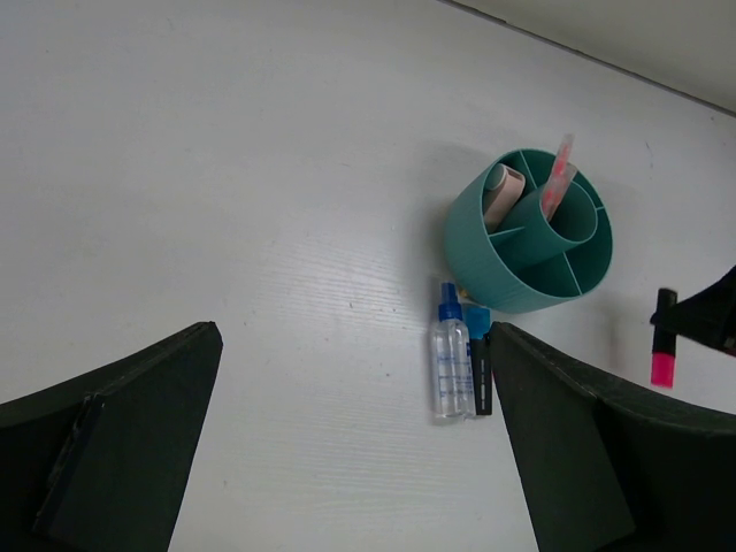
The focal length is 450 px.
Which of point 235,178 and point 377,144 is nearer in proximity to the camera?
point 235,178

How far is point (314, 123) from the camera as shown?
1.526 feet

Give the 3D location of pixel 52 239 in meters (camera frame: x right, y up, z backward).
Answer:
(-0.257, 0.035, -0.358)

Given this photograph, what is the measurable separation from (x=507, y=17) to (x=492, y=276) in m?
0.424

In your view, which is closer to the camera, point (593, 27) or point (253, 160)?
point (253, 160)

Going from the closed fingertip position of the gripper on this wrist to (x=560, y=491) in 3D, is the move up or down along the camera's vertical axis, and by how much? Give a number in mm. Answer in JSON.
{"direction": "down", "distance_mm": 29}

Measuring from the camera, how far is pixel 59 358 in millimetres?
339

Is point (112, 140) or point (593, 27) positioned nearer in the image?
point (112, 140)

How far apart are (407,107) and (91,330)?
1.273 feet

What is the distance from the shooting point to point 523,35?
2.006 ft

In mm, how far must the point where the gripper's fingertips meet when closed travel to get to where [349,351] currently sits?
269

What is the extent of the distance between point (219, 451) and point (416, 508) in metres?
0.180

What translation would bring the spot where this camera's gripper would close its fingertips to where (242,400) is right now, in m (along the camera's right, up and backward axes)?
(-0.102, -0.082, -0.224)

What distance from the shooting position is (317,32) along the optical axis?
0.497 m

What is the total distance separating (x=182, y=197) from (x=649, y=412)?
404 millimetres

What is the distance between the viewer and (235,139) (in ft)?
1.415

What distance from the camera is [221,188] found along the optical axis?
0.415 metres

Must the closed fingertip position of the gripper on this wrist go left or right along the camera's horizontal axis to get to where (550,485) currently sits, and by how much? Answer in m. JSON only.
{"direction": "right", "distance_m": 0.047}

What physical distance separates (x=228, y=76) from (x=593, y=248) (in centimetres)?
40.0

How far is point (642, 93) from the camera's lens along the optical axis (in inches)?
26.12

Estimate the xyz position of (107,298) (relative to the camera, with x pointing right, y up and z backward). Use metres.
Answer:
(-0.213, -0.013, -0.360)

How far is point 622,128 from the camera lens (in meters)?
0.627

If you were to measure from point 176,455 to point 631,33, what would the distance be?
768 millimetres

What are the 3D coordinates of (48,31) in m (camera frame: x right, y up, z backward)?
(-0.289, 0.225, -0.400)

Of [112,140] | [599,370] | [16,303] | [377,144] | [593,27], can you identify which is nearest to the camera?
[599,370]

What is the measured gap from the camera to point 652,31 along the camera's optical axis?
0.621 meters

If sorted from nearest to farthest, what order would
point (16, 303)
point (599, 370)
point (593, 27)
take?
point (599, 370) → point (16, 303) → point (593, 27)
